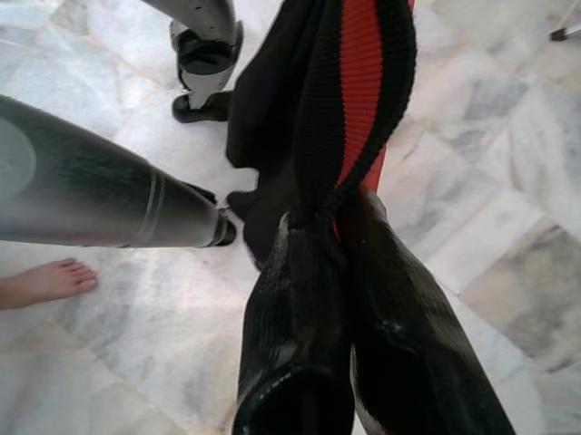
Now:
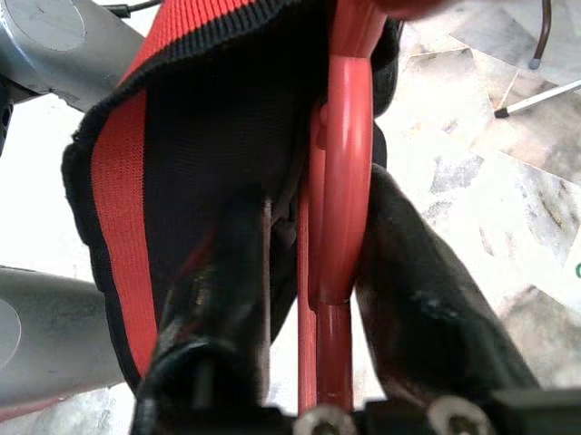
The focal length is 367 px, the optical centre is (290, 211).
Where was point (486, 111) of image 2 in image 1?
[540, 33]
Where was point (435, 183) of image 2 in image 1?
[470, 110]
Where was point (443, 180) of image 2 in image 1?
[479, 108]
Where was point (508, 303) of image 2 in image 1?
[528, 239]
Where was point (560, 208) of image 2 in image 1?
out of view
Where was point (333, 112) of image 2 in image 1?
moved
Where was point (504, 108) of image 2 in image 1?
[562, 29]
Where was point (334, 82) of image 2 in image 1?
moved
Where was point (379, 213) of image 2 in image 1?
on the gripper
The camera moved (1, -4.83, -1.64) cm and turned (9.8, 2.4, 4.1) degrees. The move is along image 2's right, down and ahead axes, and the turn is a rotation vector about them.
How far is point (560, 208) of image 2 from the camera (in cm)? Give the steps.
In image 1: out of view, so can't triangulate
Depth by eye ≈ 102.2 cm
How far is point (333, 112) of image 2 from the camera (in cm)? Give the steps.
In image 1: it moved, so can't triangulate
Depth by eye ≈ 6.3 cm
